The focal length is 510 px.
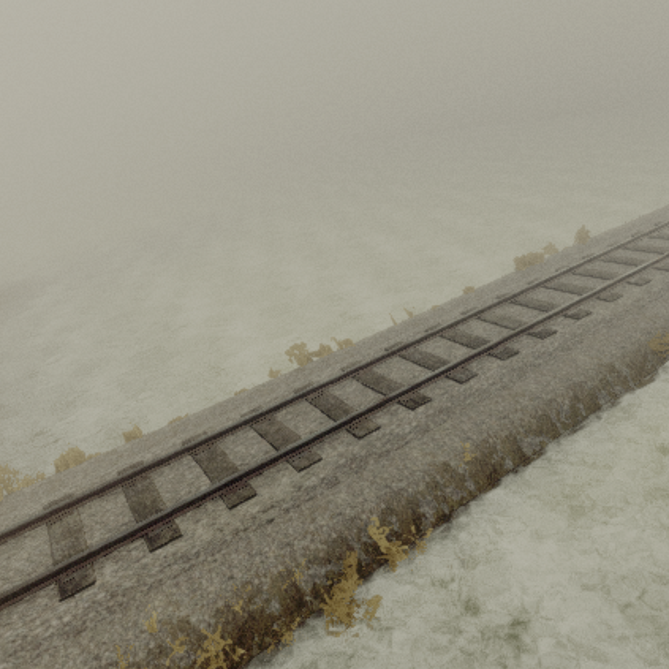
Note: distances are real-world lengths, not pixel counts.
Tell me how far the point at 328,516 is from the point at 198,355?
9.93 meters

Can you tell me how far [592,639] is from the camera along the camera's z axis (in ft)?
25.1

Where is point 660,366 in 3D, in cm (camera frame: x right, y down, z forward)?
(733, 64, 1259)

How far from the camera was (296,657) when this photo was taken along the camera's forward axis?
749cm

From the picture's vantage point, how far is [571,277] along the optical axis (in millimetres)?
16229

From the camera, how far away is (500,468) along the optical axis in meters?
9.97

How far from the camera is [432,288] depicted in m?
20.5

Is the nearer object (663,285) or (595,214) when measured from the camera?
(663,285)

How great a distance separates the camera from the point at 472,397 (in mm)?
11189

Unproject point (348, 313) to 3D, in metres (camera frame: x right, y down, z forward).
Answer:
(0.43, -0.84, 19.29)

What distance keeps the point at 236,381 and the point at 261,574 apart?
794 centimetres

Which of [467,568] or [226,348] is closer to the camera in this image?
[467,568]

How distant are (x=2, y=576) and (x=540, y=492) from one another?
30.7 feet

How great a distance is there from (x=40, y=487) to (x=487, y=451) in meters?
8.98

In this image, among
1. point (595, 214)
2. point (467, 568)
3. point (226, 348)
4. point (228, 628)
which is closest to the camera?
point (228, 628)

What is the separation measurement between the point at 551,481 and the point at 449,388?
2.52 metres

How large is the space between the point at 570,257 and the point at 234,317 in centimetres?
1239

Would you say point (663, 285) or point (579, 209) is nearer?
point (663, 285)

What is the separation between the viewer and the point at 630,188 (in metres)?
30.4

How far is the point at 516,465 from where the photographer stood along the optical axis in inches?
399

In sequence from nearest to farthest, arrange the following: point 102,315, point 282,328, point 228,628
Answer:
point 228,628, point 282,328, point 102,315
